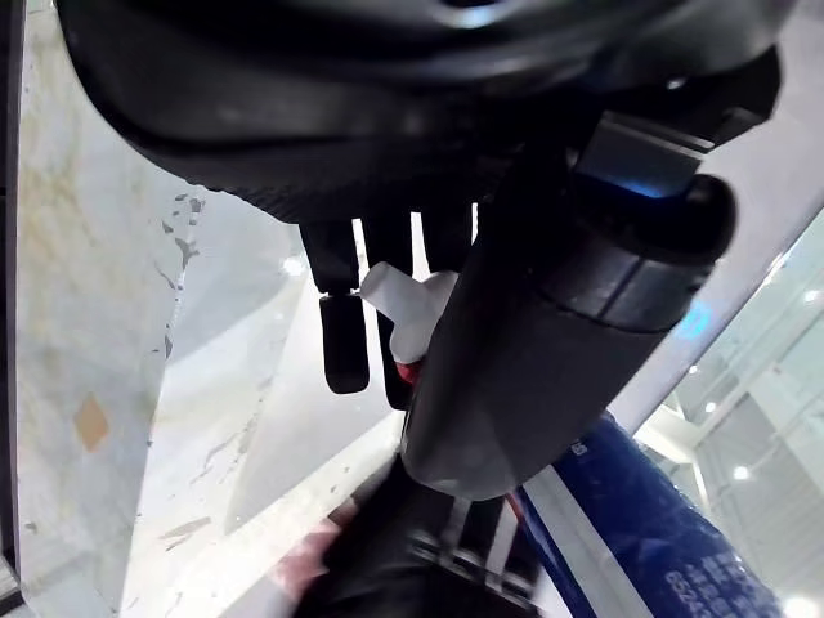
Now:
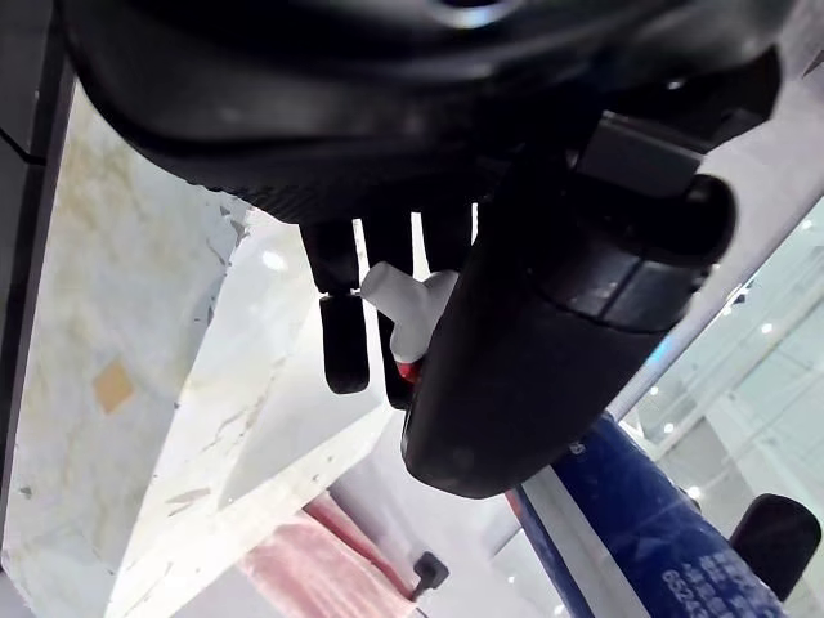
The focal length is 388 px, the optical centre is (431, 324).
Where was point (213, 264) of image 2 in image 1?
[163, 289]
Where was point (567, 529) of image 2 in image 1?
on the gripper
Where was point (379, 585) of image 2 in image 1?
hidden
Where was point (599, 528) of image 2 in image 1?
on the gripper
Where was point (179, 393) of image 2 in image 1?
[150, 429]
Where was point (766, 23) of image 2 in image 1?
on the gripper
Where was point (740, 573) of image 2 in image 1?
on the gripper
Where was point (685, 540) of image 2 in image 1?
on the gripper
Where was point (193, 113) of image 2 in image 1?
on the gripper
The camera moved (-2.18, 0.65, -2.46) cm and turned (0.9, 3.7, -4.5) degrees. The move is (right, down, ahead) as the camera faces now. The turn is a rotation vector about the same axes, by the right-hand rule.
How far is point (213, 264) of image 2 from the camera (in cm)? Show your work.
Same point in image 1: (163, 289)
Lens distortion: small
Without the rotation = (163, 289) rotated by (-0.9, -3.7, 4.5) degrees = (128, 271)
Disparity in x = 128 − 213 = -85 px
Pixels from centre = 128 − 431 = -303 px
Depth = (focal length × move right − pixels from centre × move ahead) ÷ disparity = (388 × (-2.18) − (-303) × (-2.46)) ÷ (-85) = (-845.84 − 745.38) ÷ (-85) = -1591.22 ÷ (-85) = 18.7 cm
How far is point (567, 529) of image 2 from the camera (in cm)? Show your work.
Same point in image 1: it moves with the camera, so can't triangulate
Depth ≈ 8.2 cm
